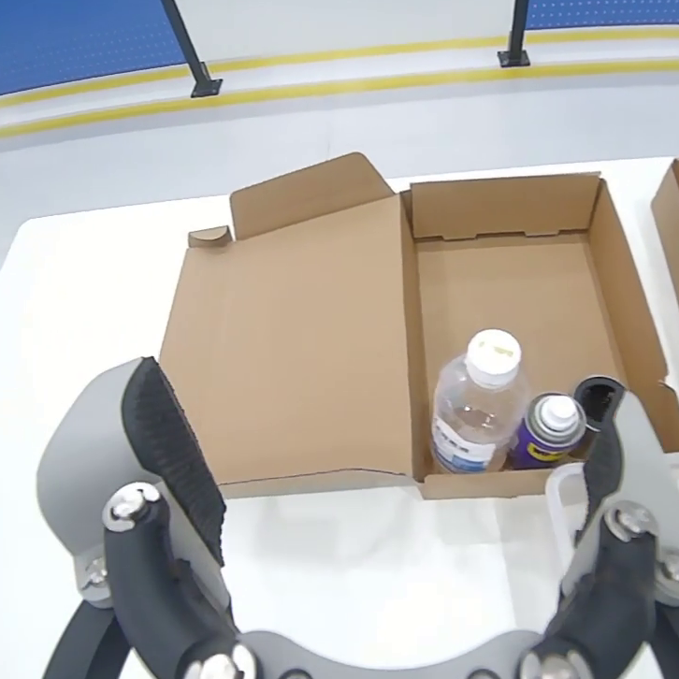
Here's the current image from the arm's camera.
Suppose a robot drags the white cap at pixel [493, 353] a little to the left. Relative to the image, is that toward the centre or away from the centre?
=> toward the centre
Seen through the back of a slide of this image, which side holds the bottle at pixel [480, 398], left or right?
=> left
